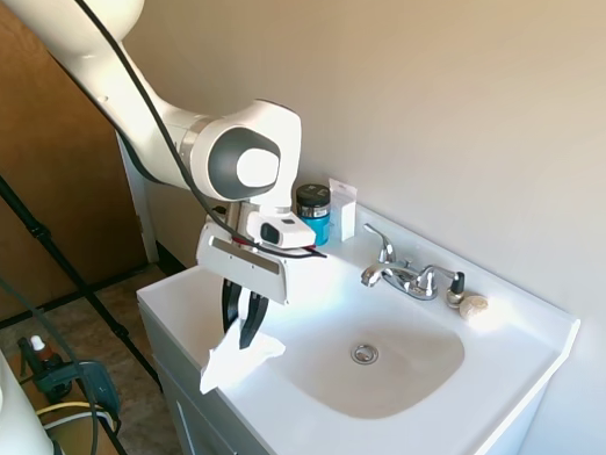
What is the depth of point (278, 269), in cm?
61.5
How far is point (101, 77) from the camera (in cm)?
47.2
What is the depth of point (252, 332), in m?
0.670
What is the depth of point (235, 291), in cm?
68.6
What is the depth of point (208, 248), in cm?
69.4
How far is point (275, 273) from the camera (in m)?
0.615
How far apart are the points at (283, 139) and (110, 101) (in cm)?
19.8
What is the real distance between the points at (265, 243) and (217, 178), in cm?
12.5
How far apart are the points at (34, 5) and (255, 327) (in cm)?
45.4
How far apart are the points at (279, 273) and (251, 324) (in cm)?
10.2
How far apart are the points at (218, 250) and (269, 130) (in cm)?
20.6
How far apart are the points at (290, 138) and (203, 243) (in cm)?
22.1
